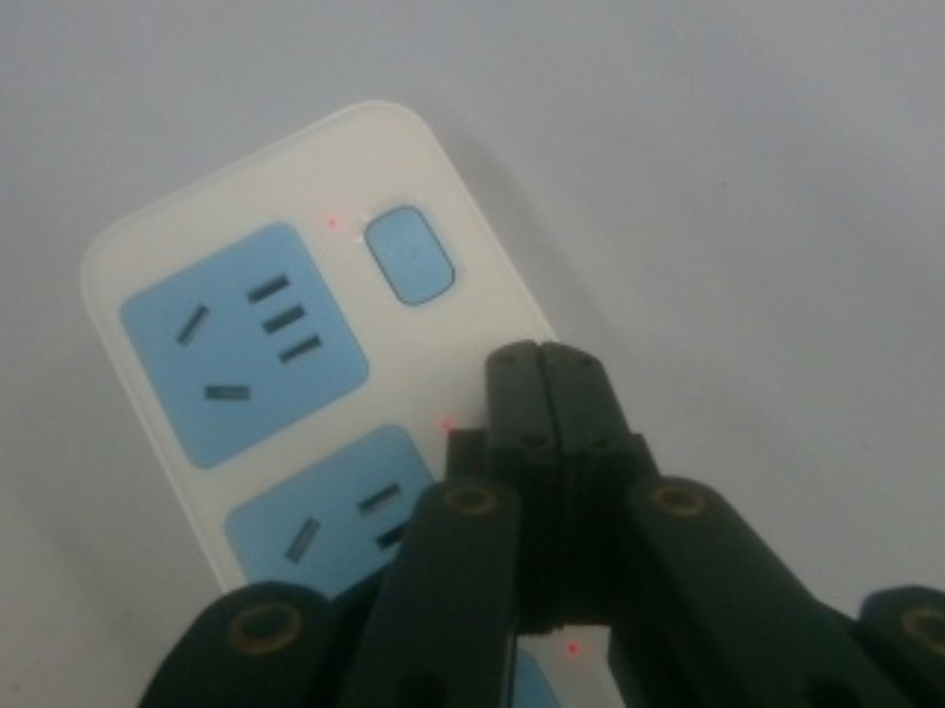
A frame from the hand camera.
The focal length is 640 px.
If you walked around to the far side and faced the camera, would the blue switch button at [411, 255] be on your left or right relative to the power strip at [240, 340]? left
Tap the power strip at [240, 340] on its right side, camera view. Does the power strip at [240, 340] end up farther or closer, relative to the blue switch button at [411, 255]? farther
